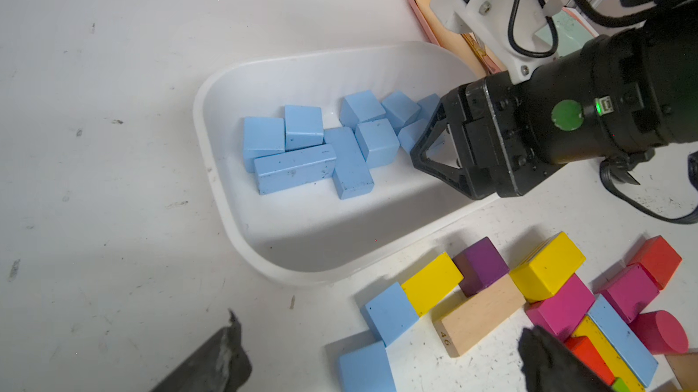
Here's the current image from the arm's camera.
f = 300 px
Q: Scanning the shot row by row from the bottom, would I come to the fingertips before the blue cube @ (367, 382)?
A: No
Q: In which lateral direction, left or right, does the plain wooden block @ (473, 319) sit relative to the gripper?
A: Right
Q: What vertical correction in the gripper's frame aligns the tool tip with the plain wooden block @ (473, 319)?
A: Down by 10 cm
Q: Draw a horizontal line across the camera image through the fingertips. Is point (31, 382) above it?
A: No
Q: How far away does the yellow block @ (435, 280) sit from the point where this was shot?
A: 23 cm
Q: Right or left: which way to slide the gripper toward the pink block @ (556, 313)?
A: Right
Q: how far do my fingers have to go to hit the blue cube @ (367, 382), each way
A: Left by 1 cm, down by 10 cm, forward by 4 cm
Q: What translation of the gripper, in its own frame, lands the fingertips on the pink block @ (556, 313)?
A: Right by 14 cm, down by 12 cm, forward by 10 cm
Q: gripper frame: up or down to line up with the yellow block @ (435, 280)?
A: Down
